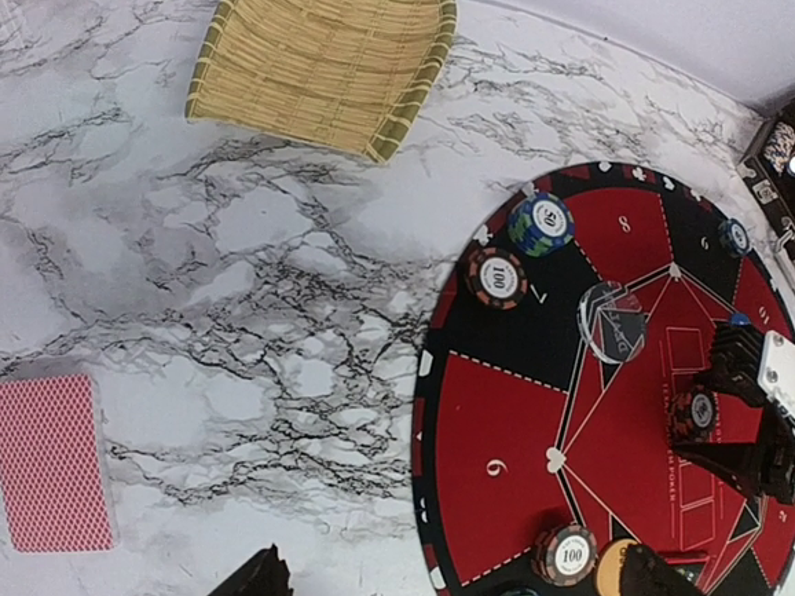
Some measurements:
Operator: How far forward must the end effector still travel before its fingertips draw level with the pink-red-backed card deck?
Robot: 2.2 in
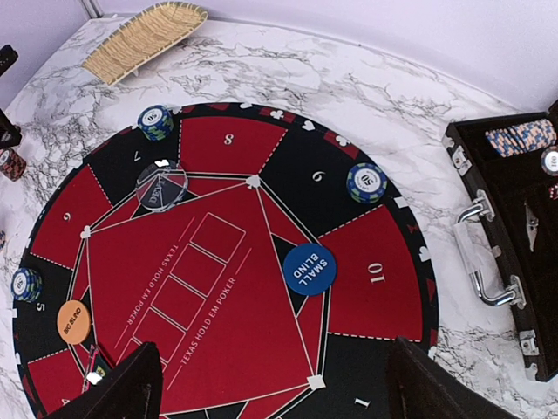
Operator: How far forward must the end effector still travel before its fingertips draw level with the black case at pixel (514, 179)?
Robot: 7.6 in
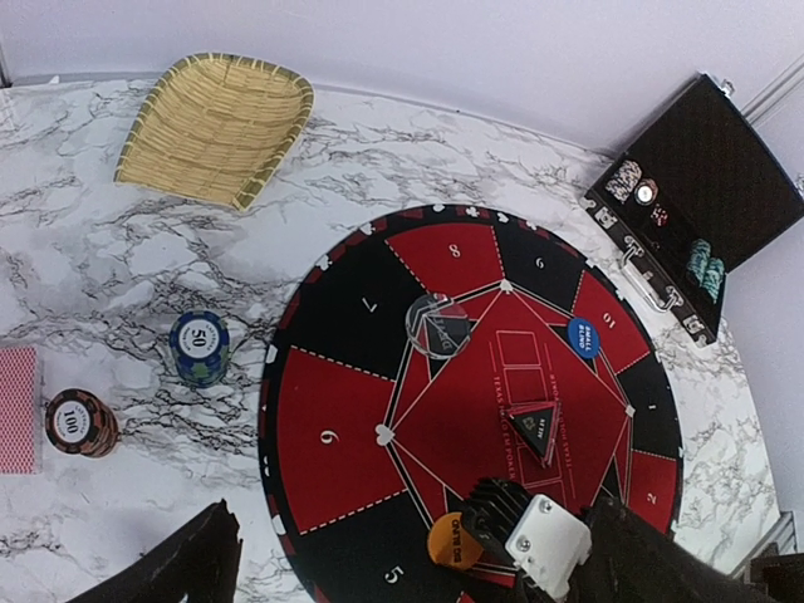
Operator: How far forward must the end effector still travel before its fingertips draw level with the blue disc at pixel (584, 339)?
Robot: 12.8 in
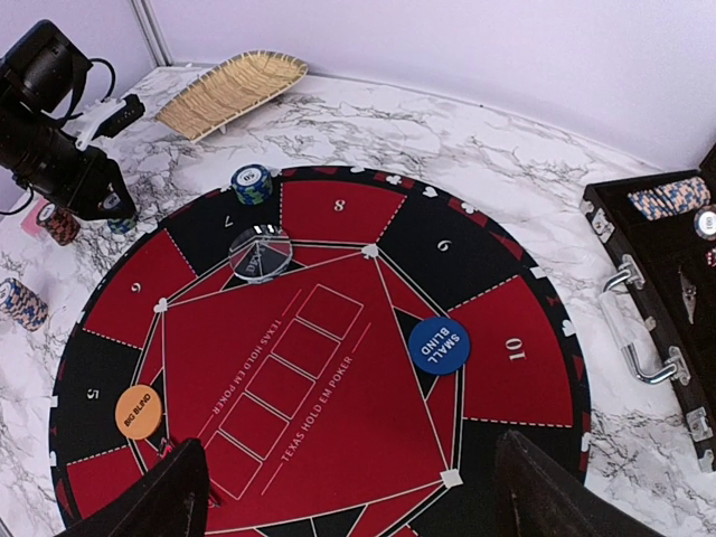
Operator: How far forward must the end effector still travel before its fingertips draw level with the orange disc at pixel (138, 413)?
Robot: 5.2 in
